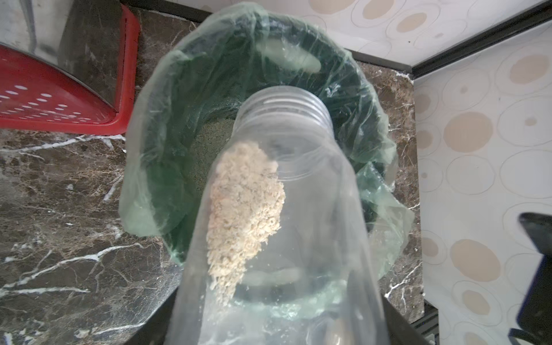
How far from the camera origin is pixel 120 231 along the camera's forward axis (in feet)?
0.986

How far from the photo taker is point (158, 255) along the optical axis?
0.320 meters

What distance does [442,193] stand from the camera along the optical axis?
60.5 cm

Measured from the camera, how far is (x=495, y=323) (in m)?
0.510

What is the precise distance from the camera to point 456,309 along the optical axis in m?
0.583

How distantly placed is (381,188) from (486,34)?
2.088ft

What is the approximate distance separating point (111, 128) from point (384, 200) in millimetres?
360

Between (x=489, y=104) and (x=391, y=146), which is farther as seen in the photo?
(x=489, y=104)

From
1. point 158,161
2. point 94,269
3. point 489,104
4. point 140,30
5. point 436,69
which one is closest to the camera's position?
point 158,161

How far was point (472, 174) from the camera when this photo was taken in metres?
0.537

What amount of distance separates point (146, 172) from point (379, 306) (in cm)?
12.0

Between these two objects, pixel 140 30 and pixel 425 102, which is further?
pixel 425 102

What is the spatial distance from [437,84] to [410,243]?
18.57 inches

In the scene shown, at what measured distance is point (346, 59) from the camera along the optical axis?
164 mm

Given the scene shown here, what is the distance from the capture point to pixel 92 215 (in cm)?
28.7

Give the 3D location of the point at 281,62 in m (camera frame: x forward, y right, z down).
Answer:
(0.177, 0.007, -0.095)

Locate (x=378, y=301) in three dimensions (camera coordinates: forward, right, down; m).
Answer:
(0.071, 0.038, 0.044)
